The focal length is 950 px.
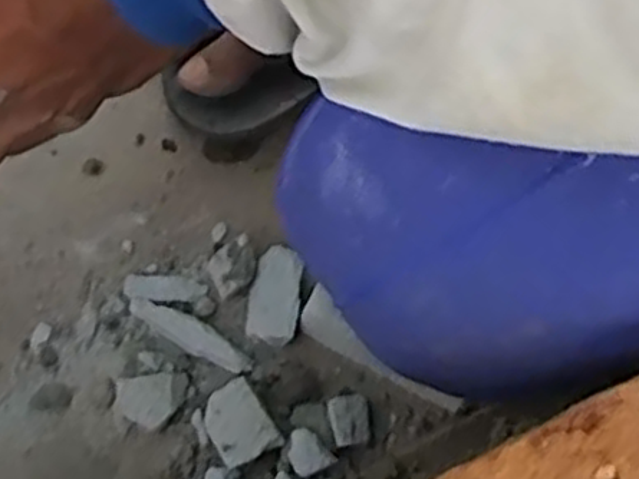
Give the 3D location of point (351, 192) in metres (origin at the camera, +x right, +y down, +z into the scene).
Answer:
(0.009, -0.014, 0.280)

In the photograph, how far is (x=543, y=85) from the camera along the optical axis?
214 millimetres

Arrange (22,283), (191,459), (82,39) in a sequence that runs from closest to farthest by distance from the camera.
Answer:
(82,39)
(191,459)
(22,283)

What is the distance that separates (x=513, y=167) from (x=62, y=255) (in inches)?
13.60

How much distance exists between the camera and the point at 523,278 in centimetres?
26.6

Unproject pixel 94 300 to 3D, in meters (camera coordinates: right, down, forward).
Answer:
(-0.125, 0.034, 0.527)

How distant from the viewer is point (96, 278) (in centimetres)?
53.3

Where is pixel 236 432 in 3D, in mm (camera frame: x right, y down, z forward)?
(-42, 97, 476)

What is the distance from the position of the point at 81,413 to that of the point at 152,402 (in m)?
0.047

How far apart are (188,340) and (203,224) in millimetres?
75

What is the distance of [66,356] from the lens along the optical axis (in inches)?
20.37

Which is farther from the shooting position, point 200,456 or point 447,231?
point 200,456

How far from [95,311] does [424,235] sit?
0.985ft

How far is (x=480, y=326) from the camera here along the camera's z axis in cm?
27.7

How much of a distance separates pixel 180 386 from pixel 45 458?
81 mm

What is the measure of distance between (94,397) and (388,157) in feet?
0.965

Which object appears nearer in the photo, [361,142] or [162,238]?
[361,142]

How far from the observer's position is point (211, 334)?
1.654 feet

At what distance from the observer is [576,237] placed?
0.255m

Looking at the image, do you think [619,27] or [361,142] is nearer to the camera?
[619,27]

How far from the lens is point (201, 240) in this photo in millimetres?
540

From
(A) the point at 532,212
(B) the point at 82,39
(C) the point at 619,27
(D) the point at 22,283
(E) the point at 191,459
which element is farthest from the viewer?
(D) the point at 22,283

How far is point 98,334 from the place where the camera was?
1.704 ft
